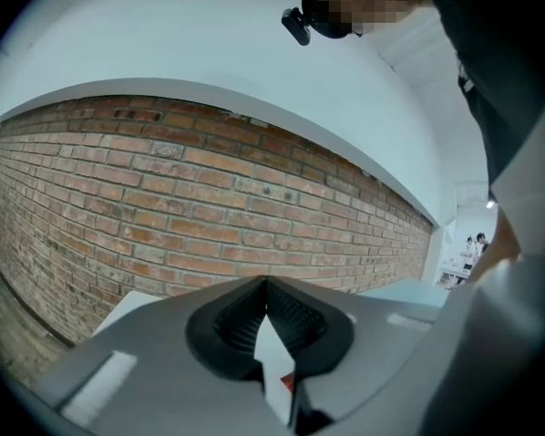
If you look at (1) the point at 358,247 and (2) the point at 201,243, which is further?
(1) the point at 358,247

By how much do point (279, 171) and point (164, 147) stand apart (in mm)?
408

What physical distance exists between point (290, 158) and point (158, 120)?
0.50 metres

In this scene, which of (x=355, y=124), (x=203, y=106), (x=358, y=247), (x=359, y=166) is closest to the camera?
(x=203, y=106)

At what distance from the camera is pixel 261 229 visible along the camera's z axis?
1.573 ft

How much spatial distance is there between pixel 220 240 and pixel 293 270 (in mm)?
314

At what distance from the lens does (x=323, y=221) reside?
1.880 feet

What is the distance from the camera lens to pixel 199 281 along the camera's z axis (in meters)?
0.42

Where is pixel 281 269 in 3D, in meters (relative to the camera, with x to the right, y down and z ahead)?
(0.034, 0.202, 0.520)

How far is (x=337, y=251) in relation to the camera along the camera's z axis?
24.34 inches

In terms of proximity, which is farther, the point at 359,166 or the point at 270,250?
the point at 359,166

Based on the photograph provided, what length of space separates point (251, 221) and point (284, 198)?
5.90 inches

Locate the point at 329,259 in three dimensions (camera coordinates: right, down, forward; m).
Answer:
(0.265, 0.194, 0.604)

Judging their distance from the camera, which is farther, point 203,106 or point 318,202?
point 318,202

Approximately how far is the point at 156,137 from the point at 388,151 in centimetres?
98.4

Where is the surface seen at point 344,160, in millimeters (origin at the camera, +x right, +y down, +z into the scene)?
(354, -273, 594)

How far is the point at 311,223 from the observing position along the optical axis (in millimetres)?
550

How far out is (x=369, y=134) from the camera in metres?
0.46

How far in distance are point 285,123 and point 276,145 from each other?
0.301 feet

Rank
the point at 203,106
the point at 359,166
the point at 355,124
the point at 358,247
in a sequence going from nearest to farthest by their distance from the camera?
the point at 203,106 → the point at 355,124 → the point at 359,166 → the point at 358,247

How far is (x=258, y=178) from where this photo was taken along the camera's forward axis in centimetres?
46.0

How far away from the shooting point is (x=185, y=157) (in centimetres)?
37.1

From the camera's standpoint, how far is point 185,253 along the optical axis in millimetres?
397
